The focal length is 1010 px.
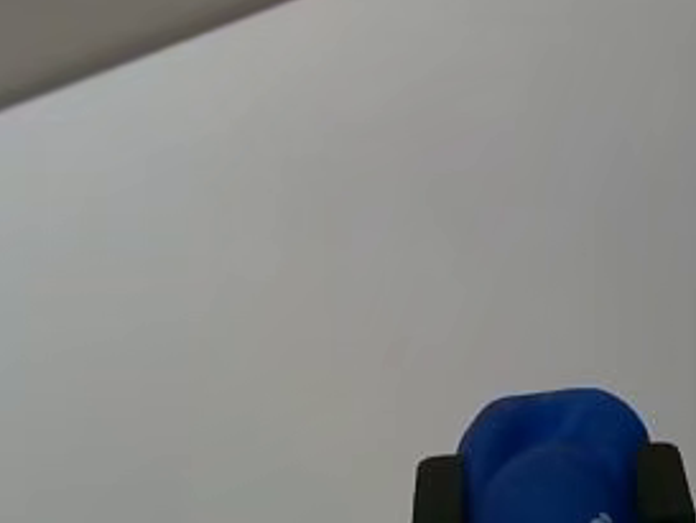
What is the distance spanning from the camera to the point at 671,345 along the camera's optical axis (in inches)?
10.62

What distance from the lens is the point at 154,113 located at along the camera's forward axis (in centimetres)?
36.5

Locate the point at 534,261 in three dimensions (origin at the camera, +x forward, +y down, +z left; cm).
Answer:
(29.3, 0.0, -5.5)

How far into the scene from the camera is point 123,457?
29.0 cm

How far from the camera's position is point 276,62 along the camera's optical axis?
1.199 ft

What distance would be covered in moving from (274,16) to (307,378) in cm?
15.6

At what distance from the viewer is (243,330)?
304 millimetres

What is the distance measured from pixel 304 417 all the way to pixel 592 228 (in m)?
0.10

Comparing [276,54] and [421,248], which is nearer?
[421,248]

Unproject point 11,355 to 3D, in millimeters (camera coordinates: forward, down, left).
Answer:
(318, 26, 97)

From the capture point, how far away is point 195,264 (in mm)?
321

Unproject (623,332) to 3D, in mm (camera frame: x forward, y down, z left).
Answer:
(275, 20, -76)

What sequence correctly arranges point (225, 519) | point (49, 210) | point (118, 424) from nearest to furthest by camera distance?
point (225, 519)
point (118, 424)
point (49, 210)

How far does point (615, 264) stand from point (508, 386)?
0.159ft

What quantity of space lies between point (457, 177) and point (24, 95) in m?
0.18

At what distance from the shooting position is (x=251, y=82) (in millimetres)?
363

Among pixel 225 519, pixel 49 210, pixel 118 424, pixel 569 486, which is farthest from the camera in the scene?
pixel 49 210

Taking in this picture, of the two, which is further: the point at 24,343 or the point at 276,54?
the point at 276,54

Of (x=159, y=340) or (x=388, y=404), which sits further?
(x=159, y=340)

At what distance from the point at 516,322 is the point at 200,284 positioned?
0.10 metres

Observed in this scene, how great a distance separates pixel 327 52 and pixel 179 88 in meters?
0.06

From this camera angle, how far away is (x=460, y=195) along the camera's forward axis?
12.29 inches

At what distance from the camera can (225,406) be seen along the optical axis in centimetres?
29.2
